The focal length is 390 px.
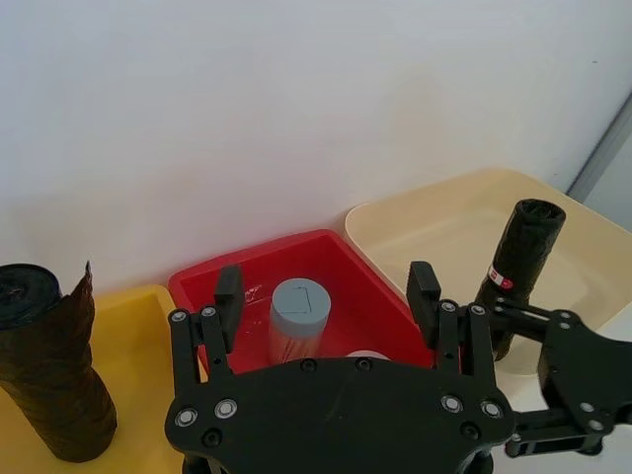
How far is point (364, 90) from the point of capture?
1.186 feet

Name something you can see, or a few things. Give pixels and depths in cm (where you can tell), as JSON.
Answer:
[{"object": "shallow cream plastic tray", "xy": [435, 227], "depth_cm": 56.2}, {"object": "garbage bag", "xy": [521, 259]}]

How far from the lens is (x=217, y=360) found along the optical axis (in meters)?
0.131

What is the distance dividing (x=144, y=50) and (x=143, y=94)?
2.7cm

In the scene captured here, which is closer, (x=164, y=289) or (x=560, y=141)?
(x=164, y=289)

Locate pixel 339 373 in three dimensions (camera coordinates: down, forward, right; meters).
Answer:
(0.036, 0.107, 0.006)

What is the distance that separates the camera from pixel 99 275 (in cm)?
32.2

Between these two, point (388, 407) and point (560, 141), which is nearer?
point (388, 407)

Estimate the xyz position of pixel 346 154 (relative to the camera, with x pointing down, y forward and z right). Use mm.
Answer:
(-89, 397, 30)

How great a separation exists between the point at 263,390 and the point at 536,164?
2.329ft

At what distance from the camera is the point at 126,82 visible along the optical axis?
0.818 feet

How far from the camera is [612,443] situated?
35.4 centimetres

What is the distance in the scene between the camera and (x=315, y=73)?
32.2cm

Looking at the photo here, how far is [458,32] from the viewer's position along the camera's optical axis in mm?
381

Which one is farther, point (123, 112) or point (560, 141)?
point (560, 141)

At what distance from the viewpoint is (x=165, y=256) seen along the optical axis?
13.71 inches

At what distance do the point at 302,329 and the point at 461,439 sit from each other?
22.8cm

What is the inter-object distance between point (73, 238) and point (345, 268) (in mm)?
243
